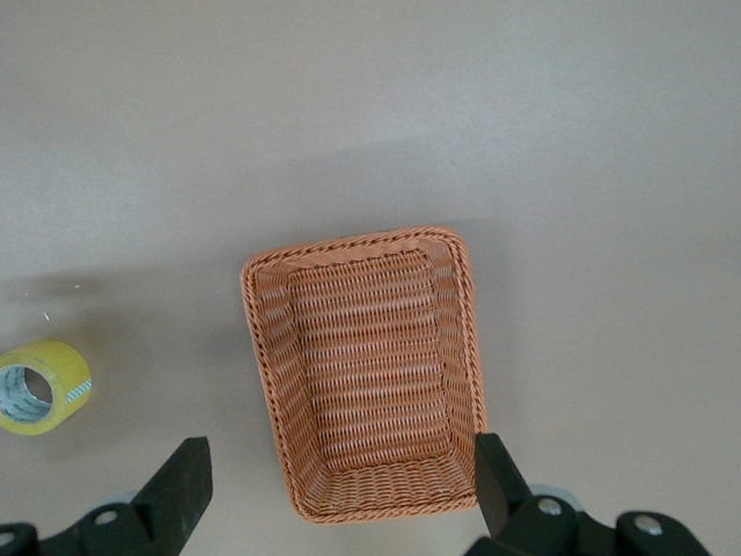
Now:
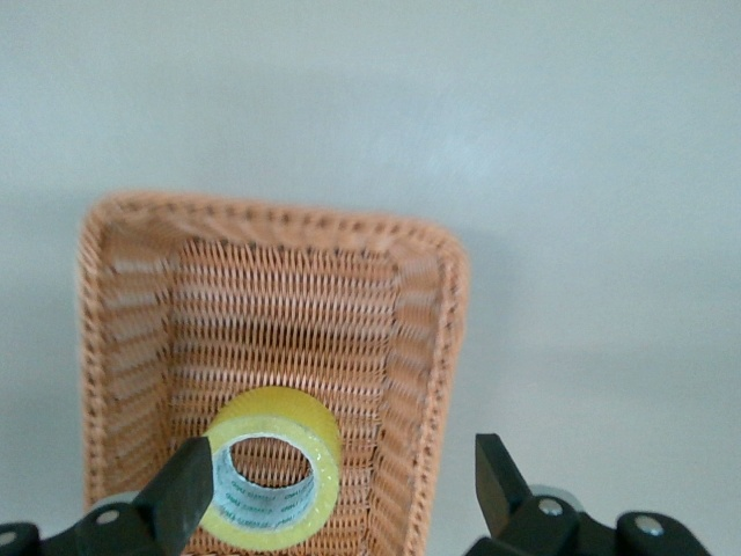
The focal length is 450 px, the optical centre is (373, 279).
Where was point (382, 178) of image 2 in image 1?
[403, 203]
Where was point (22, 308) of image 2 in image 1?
[209, 336]
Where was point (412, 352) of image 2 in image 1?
[449, 306]
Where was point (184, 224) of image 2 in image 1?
[293, 262]
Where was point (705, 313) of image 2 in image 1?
[648, 234]
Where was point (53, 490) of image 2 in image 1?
[249, 445]
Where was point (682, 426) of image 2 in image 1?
[655, 316]
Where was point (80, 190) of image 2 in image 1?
[227, 257]
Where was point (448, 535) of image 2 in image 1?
[508, 427]
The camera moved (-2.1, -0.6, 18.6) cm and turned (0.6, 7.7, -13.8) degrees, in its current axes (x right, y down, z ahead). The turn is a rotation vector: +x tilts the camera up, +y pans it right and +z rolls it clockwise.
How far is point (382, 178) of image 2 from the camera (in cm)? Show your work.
Match in image 1: (403, 203)
Lens distortion: small
With the camera's turn undone = (403, 203) rotated by (-0.6, -7.7, 13.8) degrees = (360, 210)
Disparity in y = 210 - 178 = 32 px
Pixels from centre = 210 - 279 = -69 px
Depth = (focal length * move down - pixels from centre * move ahead) / disparity = (450 * (-0.6) - (-69) * 18.6) / 32 = (-270 - (-1283.4)) / 32 = 1013.4 / 32 = 31.7 cm
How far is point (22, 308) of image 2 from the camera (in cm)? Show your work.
Match in image 1: (209, 336)
Lens distortion: small
With the camera's turn undone = (209, 336) rotated by (-0.6, -7.7, 13.8) degrees = (127, 294)
Disparity in x = 127 - 22 = 105 px
Pixels from centre = 127 - 373 = -246 px
Depth = (focal length * move right - pixels from centre * move ahead) / disparity = (450 * (-2.1) - (-246) * 18.6) / 105 = (-945 - (-4575.6)) / 105 = 3630.6 / 105 = 34.6 cm
